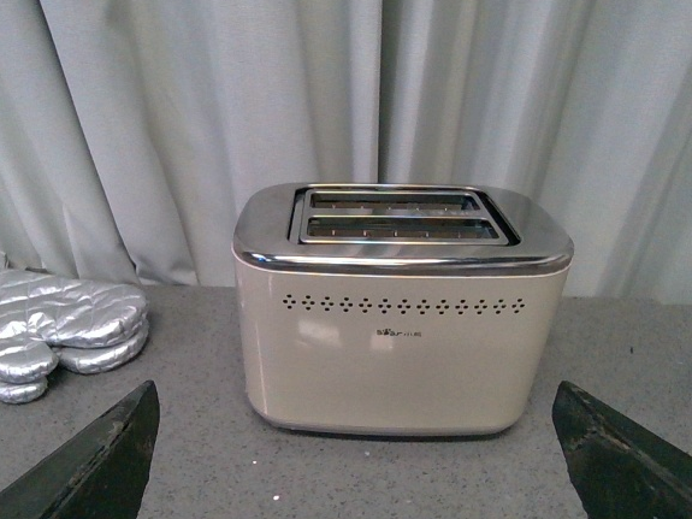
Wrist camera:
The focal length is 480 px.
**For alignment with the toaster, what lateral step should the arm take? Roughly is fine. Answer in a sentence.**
Taken left-right from the claw, the toaster is located 6cm right.

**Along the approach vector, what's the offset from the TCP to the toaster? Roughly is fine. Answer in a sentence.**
Along the gripper's pointing direction, the toaster lies ahead of the fingertips by 21cm.

